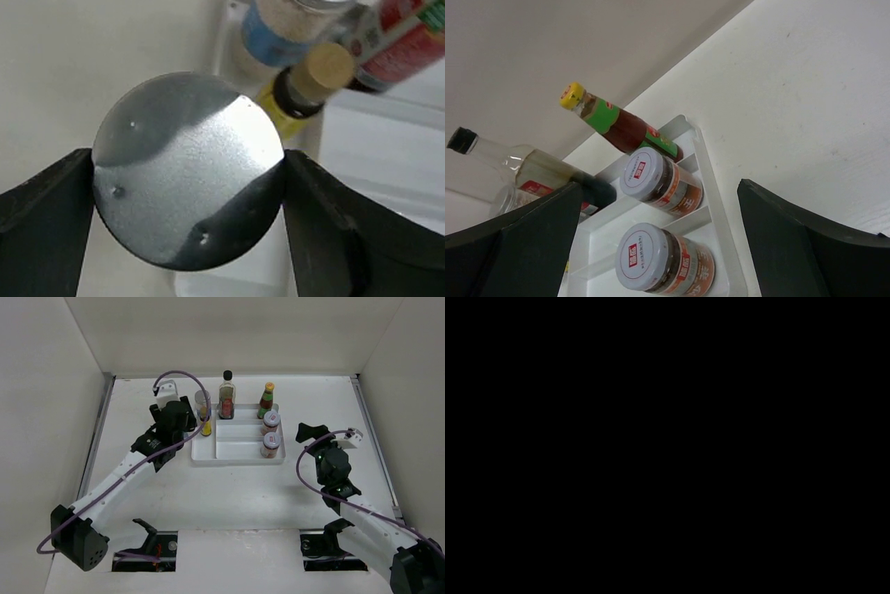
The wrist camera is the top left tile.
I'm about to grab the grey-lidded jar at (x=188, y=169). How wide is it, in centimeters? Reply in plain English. About 5.3 cm across.
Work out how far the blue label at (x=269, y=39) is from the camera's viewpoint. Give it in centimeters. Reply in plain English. Estimated at 33.7 cm.
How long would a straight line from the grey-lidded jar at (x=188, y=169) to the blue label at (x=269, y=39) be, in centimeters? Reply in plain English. 22.4 cm or so.
